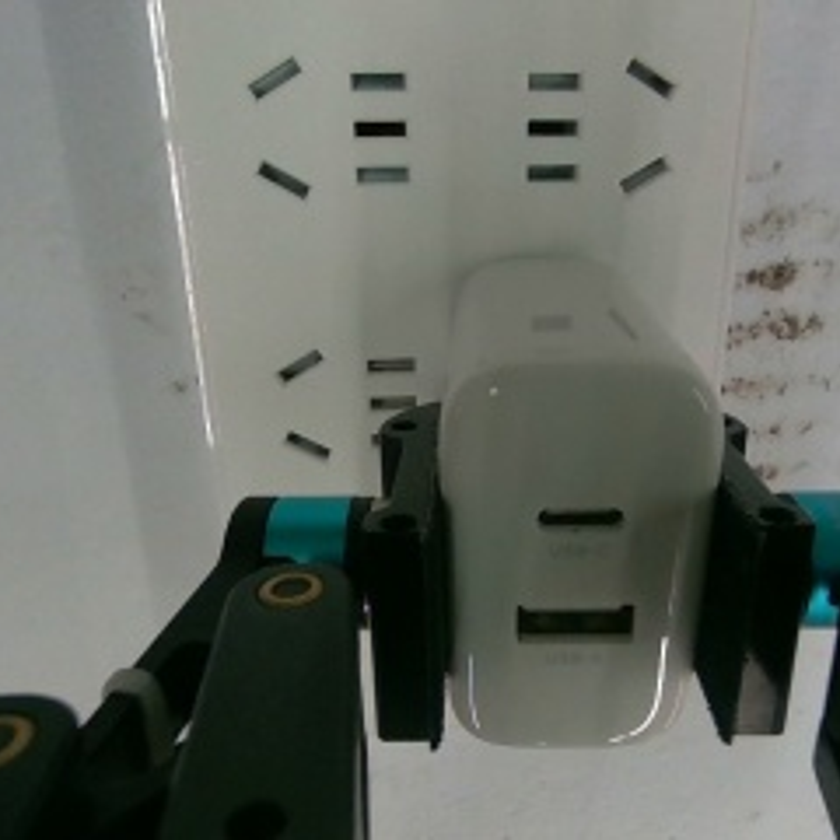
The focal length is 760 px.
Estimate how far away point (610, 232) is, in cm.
11.8
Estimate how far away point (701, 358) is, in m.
0.13
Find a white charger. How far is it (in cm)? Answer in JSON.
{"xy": [582, 425], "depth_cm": 7.7}
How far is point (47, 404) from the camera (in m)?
0.15
